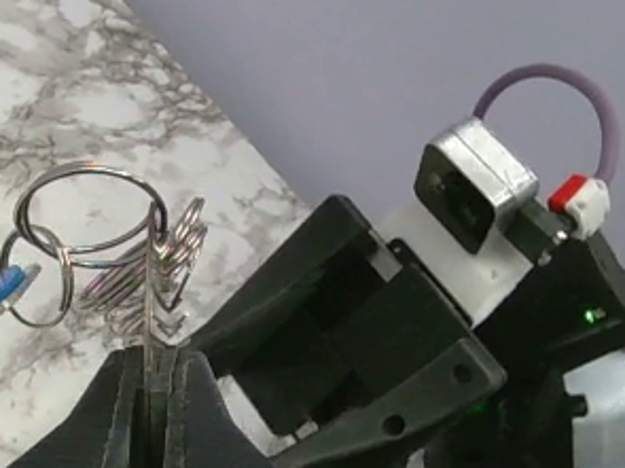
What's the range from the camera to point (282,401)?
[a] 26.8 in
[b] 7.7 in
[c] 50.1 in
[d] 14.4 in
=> [d]
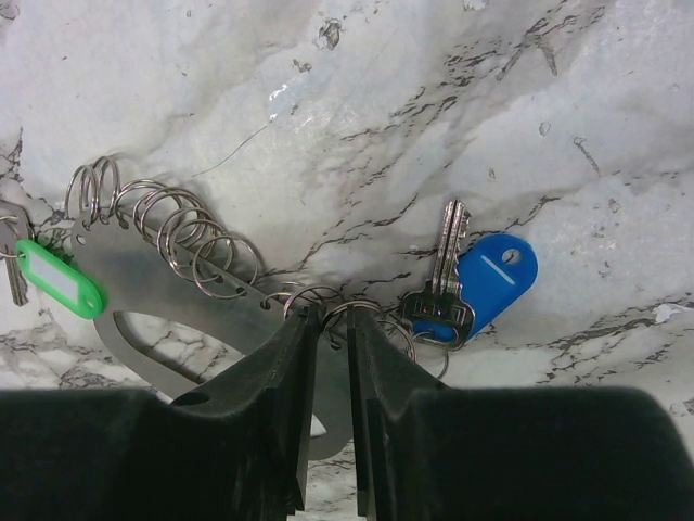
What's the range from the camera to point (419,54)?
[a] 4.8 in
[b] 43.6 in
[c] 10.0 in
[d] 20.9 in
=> [a]
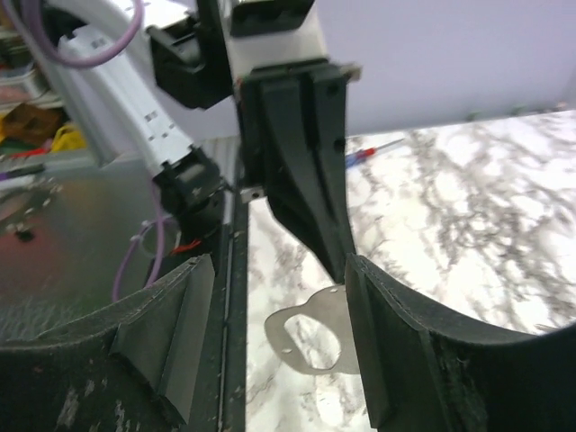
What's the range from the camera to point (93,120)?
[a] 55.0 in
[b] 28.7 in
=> [b]
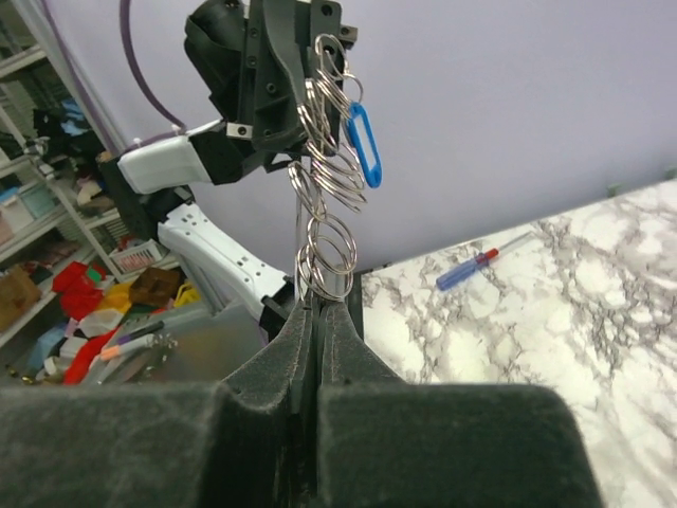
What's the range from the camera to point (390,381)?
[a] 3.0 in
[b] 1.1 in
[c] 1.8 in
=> [a]
